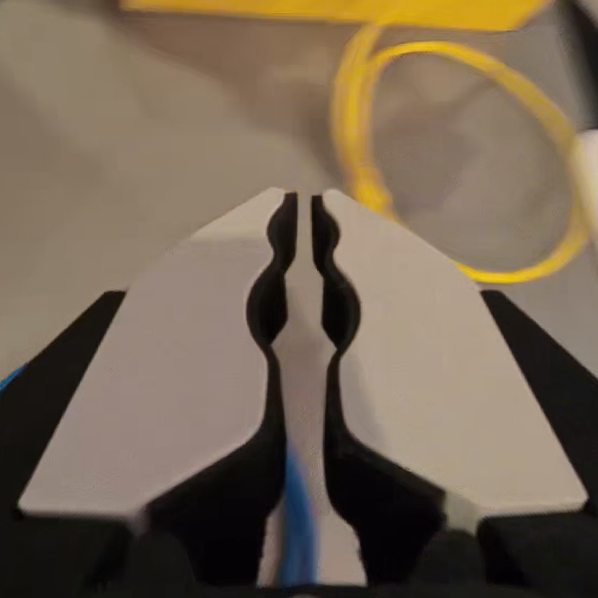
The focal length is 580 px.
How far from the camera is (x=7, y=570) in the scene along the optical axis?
63 millimetres

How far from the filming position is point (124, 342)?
8.8 centimetres

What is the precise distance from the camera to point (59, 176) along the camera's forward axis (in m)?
0.284

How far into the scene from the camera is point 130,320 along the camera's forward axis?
0.301ft

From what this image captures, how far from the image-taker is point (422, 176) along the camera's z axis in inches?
13.71

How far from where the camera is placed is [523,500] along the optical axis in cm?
6.8

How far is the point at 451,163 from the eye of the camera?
1.171 feet

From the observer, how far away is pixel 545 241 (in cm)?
36.5
